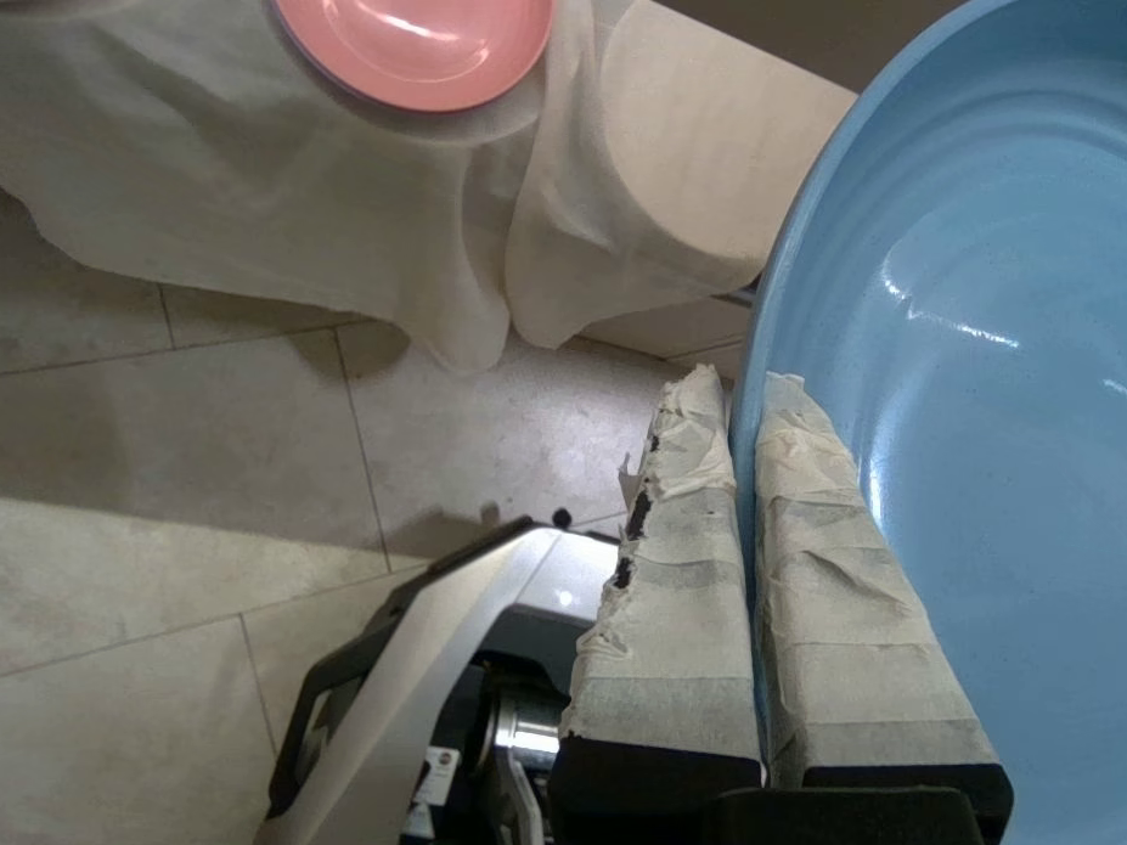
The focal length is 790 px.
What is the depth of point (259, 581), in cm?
95.2
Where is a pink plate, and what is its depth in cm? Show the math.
Location: (433, 56)
Edges: (310, 55), (539, 55)
Apparent span = 539 − 310 = 229 px
Physical span ≈ 15.1 cm
Depth = focal length × physical span ÷ apparent span = 790 × 15.1 ÷ 229 = 52.1 cm
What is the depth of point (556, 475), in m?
1.096
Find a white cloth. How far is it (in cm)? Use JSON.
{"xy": [207, 172], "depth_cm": 56.3}
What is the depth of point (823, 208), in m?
0.135
